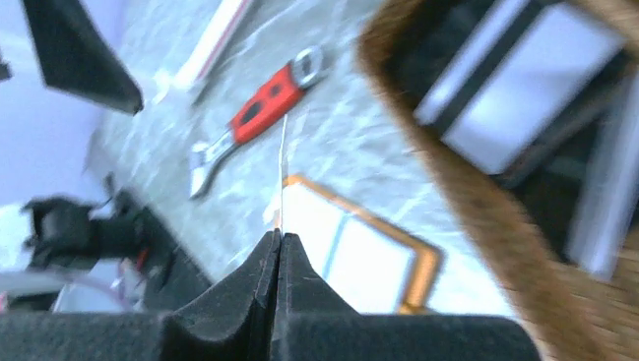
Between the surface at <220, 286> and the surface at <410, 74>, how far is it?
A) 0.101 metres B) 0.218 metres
B) 0.218 metres
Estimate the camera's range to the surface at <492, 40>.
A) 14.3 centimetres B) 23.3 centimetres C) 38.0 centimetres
B) 23.3 centimetres
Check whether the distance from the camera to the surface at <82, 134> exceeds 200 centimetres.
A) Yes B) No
B) No
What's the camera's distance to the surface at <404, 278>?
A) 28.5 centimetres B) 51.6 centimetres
A) 28.5 centimetres
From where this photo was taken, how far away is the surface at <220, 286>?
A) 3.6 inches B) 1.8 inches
A) 3.6 inches
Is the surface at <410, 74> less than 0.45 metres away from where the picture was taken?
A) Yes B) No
A) Yes
